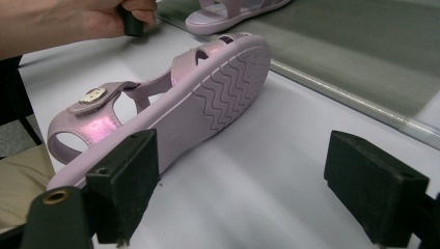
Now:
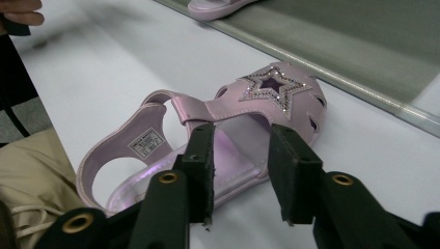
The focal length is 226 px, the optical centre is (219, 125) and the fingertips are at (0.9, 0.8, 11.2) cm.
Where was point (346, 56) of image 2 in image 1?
[345, 69]
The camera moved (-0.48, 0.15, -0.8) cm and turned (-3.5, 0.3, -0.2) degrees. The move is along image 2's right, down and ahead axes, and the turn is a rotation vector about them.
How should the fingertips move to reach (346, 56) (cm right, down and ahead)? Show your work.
In image 1: (345, 69)
Lens distortion: small
Without the rotation = (345, 69) rotated by (3.5, -0.3, 0.2) degrees = (346, 55)
Parallax in y = 55 - 56 = -1 px, too small to triangulate
Estimated depth ≈ 21.4 cm
Right of the camera = (x - centre x) × depth / focal length = (346 - 219) × 21.4 / 226 = 12.0 cm
Down from the camera = (y - centre y) × depth / focal length = (56 - 125) × 21.4 / 226 = -6.5 cm
Offset = (right, down, depth) - fingertips = (12.0, -6.5, 21.4) - (0.9, 0.8, 11.2) = (11.1, -7.3, 10.2) cm
Would the fingertips close on that exact spot? no
